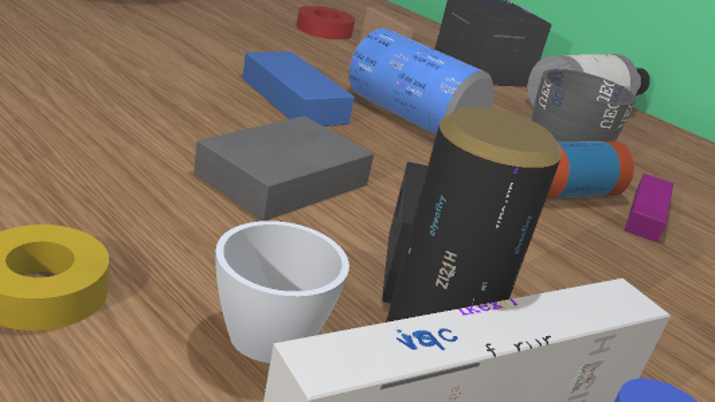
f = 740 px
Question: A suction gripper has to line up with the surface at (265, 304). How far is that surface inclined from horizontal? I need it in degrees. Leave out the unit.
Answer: 83

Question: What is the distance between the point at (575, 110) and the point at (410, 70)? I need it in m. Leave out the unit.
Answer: 0.14

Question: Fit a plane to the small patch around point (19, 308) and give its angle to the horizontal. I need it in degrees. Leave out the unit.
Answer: 90

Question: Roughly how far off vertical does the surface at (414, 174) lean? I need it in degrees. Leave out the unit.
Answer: 89

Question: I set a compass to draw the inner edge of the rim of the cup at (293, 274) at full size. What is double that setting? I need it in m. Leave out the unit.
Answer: 0.06

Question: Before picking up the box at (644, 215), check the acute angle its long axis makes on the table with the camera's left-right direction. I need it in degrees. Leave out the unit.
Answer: 65

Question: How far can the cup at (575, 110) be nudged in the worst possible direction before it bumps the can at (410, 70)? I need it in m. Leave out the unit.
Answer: 0.04

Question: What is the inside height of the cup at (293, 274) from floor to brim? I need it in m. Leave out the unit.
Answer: 0.04

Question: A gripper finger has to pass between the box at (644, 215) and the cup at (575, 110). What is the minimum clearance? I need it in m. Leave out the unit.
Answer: 0.04

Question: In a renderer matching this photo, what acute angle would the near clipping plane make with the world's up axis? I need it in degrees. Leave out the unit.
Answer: 27

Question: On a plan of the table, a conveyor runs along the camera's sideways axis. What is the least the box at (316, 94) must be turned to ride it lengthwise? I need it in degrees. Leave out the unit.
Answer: 56

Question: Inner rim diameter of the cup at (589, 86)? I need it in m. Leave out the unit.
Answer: 0.07

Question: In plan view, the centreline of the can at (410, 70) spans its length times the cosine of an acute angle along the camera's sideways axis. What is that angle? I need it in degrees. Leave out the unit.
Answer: 44

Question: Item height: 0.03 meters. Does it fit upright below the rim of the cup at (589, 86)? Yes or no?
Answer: yes

